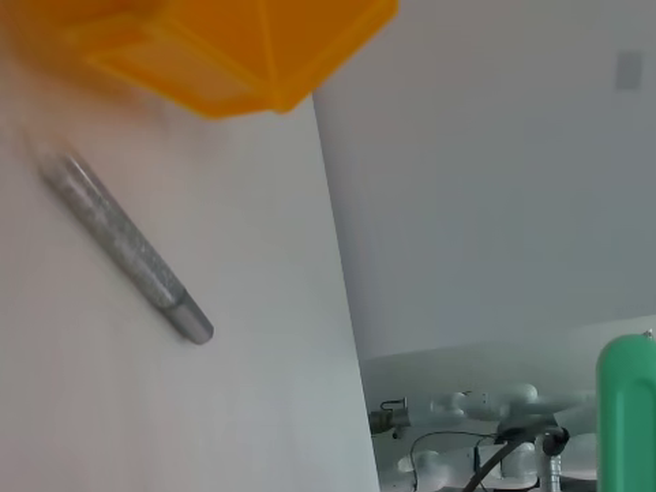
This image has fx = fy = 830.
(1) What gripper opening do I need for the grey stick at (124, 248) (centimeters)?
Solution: 1.5 cm
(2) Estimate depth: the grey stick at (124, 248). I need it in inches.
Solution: 12.8 in
